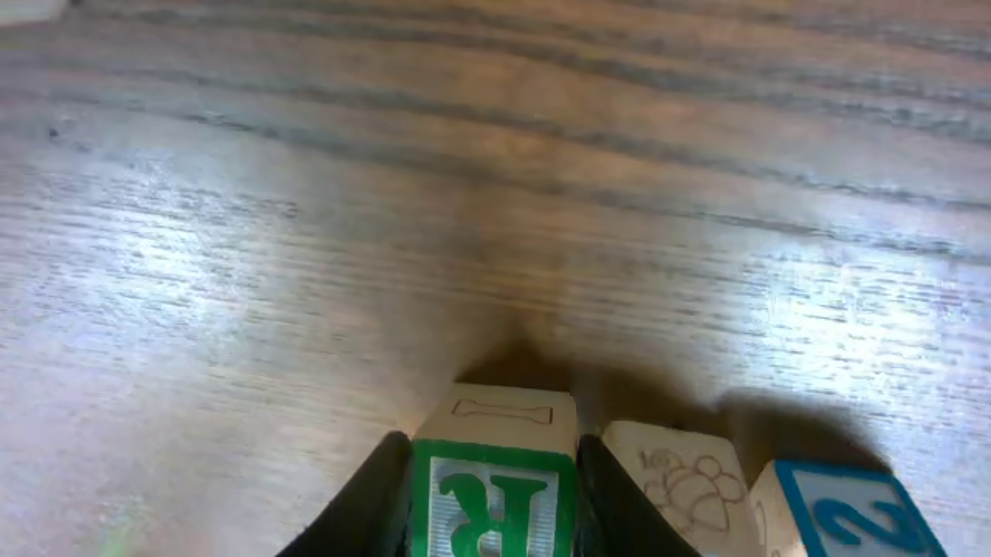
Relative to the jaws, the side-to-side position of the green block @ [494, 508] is 0.1 centimeters to the right.
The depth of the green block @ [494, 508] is 8.3 centimeters.
